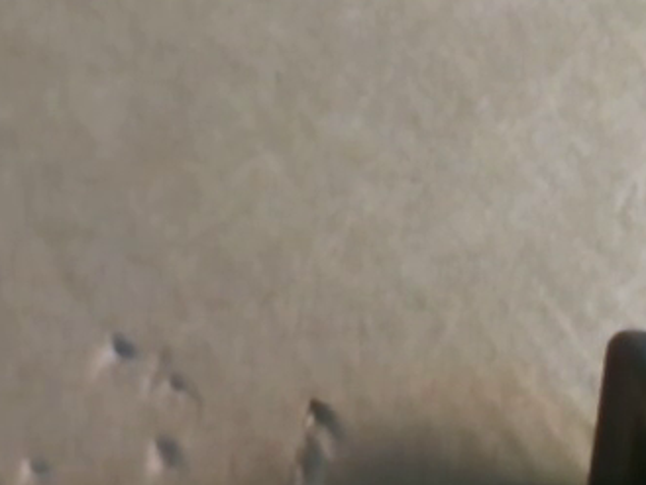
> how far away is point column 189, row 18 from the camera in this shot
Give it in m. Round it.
0.44 metres
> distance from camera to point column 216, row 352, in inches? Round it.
15 inches
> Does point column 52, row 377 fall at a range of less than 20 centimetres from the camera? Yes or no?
no
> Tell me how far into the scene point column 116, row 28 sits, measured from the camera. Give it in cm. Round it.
44 centimetres
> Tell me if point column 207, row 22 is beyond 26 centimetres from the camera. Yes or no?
yes
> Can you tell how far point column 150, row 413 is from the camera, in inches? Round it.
15 inches
